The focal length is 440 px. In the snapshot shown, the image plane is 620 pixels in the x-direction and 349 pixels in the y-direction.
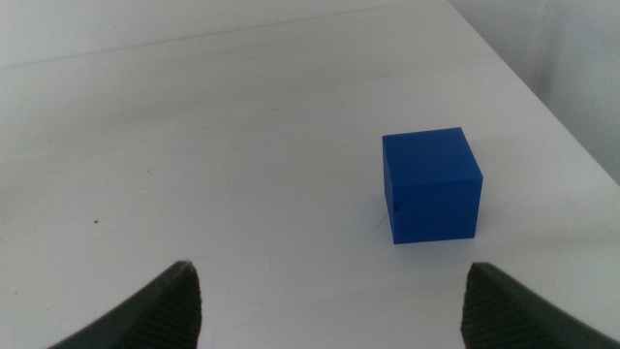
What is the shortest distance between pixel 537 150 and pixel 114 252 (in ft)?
1.043

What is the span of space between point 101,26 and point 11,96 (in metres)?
0.146

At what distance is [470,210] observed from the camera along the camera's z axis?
0.261 metres

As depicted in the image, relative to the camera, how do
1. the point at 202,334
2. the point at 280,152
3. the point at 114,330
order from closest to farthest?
the point at 114,330, the point at 202,334, the point at 280,152

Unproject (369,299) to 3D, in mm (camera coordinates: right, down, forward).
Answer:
(35, 72, 255)

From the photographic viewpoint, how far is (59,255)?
0.317 metres

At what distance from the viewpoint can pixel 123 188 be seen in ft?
1.205

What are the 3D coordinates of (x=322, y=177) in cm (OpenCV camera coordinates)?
(0.9, 0.3, 34.3)

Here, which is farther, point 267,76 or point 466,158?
point 267,76

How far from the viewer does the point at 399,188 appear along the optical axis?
0.251m

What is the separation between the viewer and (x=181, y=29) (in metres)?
0.609

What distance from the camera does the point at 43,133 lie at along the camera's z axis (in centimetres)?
45.7

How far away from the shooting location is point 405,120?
0.388 metres

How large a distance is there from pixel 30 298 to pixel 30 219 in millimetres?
88

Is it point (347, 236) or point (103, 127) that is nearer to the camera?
point (347, 236)

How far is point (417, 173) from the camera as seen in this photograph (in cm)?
25.4

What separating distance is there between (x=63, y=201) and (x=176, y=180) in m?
0.095

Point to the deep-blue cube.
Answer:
(431, 184)
